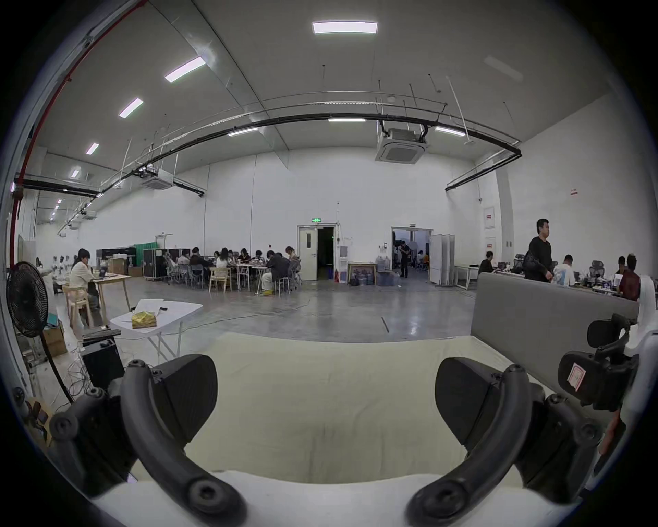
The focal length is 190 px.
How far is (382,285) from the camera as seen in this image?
6.49m

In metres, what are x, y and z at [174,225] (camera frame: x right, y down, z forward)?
(-7.726, -1.959, 7.677)

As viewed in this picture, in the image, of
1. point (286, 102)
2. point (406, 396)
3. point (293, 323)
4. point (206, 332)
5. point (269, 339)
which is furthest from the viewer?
point (286, 102)

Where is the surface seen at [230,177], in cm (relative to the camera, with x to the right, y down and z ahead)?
(-430.1, -380.4, 732.1)

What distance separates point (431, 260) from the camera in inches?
266.93

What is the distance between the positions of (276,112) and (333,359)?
246.31 inches

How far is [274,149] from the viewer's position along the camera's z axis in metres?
5.62

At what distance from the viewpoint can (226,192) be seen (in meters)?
7.39

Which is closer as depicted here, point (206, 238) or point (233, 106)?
point (233, 106)

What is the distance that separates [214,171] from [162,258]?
4498mm

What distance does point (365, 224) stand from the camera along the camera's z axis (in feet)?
23.57

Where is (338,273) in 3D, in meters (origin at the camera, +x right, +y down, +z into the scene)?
(0.339, 0.345, 7.178)

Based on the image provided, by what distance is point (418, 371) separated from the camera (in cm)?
88.6

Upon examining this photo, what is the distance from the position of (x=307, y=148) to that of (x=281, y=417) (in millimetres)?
8376

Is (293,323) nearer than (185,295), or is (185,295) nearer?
(293,323)

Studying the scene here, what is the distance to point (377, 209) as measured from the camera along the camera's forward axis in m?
7.11

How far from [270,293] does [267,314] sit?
1.50 m

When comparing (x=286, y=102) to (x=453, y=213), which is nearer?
(x=286, y=102)

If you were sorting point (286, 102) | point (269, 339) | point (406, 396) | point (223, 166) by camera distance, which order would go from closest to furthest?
point (406, 396) < point (269, 339) < point (286, 102) < point (223, 166)

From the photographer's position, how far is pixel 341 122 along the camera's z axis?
5251 mm

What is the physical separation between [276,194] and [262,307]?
16.809ft

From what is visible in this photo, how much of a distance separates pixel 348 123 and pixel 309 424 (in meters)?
7.08

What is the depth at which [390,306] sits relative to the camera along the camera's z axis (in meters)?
4.01
